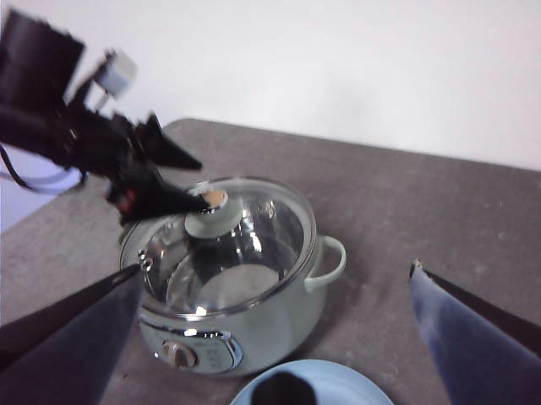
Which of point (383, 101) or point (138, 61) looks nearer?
point (383, 101)

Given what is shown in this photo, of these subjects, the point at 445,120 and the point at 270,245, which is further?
the point at 445,120

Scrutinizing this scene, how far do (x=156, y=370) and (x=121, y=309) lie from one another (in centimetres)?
1.6

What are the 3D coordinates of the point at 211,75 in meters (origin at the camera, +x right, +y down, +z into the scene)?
(-0.162, -0.311, 0.943)

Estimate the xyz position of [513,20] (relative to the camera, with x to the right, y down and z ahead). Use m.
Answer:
(0.359, -0.275, 0.578)

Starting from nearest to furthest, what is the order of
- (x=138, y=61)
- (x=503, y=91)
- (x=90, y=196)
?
(x=503, y=91) < (x=90, y=196) < (x=138, y=61)

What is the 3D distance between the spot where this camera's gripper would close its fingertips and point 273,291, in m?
0.264

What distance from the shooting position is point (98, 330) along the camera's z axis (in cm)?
7.9

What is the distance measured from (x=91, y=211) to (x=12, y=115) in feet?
1.607

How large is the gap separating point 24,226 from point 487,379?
88.6cm

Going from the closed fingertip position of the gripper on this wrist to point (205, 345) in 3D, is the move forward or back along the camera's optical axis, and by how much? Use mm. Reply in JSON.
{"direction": "forward", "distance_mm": 251}

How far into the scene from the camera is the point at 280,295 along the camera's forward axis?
0.392m

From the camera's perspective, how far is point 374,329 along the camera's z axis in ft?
0.318

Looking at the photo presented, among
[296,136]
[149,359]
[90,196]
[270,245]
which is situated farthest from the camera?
[296,136]

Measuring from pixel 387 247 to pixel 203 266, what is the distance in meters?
0.283

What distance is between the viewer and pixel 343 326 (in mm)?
496

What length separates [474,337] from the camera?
0.251 ft

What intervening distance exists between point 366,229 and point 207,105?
0.587m

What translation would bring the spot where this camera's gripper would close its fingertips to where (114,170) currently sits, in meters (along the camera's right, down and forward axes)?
(-0.159, -0.057, 0.241)

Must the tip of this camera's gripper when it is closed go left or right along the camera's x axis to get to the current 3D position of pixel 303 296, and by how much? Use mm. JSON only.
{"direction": "right", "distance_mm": 29}

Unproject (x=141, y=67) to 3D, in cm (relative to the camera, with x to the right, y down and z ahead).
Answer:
(-36.9, -36.6, 104.1)

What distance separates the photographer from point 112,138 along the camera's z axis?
0.369 metres

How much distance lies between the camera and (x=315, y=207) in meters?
0.692

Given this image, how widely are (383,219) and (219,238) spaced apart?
279mm

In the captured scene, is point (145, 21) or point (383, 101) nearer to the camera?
point (383, 101)

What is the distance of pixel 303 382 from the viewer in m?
0.434

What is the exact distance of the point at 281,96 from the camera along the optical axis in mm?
879
